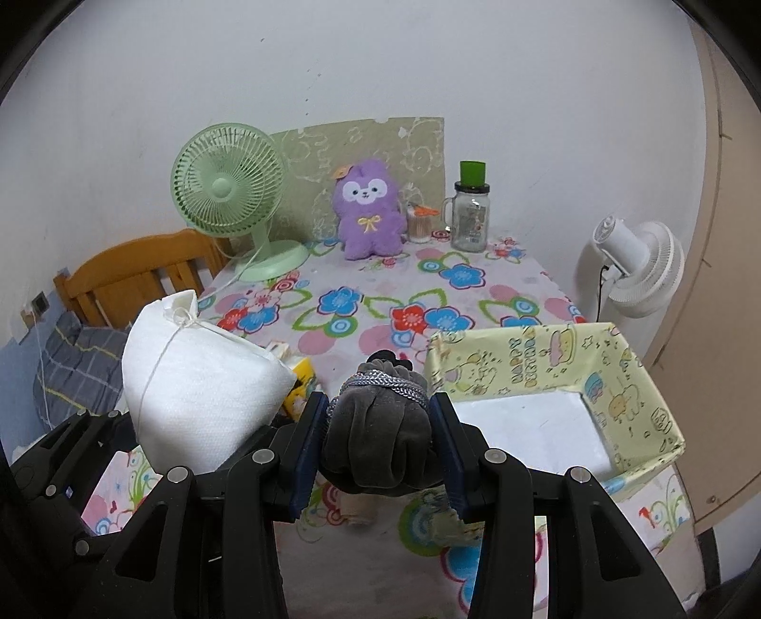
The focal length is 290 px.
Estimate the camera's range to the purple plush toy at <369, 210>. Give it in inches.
21 in
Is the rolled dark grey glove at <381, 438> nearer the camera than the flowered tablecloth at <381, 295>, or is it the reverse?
the rolled dark grey glove
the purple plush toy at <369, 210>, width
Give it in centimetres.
13 cm
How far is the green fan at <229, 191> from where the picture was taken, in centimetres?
40 cm
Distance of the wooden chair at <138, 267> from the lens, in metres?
0.66 m
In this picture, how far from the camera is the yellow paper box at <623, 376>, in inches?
8 in
